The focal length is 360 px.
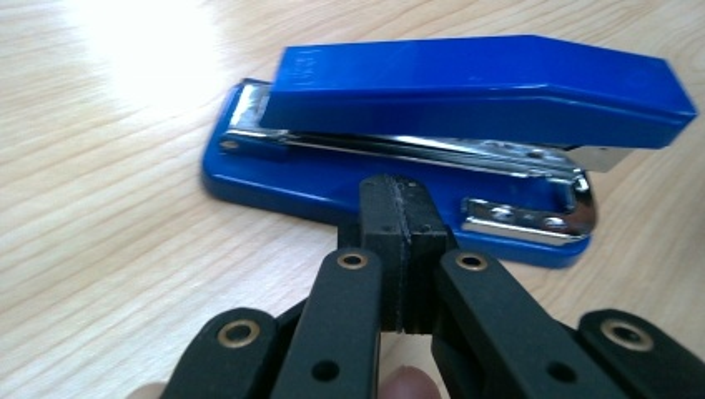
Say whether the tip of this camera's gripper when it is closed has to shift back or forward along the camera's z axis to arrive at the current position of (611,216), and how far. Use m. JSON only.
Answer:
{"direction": "forward", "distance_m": 0.026}

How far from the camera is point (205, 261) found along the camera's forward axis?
107mm

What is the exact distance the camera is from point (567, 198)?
12.1cm

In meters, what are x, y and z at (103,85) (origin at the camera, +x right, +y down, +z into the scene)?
(-0.096, -0.044, 0.138)

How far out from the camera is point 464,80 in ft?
0.294

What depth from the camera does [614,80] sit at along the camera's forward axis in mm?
90

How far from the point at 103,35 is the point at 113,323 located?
4.94 inches

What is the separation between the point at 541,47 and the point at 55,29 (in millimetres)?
186

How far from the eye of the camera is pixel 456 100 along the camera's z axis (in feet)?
0.295

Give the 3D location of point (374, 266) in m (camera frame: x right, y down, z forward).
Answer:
(0.003, 0.010, 0.054)

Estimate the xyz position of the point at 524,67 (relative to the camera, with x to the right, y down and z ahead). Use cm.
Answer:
(4.3, -3.3, 9.0)

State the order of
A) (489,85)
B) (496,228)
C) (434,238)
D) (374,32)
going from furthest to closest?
(374,32), (496,228), (489,85), (434,238)

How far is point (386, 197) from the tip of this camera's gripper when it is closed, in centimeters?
3.6

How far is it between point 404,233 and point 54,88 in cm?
14.8

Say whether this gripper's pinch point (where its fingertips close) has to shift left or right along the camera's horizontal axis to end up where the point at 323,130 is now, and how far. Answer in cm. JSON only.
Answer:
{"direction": "left", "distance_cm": 1.8}

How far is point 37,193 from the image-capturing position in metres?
0.111

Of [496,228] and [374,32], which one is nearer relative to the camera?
[496,228]

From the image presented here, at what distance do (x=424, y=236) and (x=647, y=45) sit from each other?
0.818 ft

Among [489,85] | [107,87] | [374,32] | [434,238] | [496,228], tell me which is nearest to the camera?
[434,238]

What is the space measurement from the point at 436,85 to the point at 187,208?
84 millimetres

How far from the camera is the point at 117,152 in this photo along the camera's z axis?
4.84 inches

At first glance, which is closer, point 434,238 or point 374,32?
point 434,238

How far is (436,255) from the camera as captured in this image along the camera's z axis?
63 mm

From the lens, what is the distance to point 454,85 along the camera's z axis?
0.089m

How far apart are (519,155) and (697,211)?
0.325 feet

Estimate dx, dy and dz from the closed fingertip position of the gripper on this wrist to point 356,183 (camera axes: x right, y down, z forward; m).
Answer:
(-0.008, -0.013, 0.004)

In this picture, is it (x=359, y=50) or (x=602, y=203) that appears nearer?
(x=359, y=50)
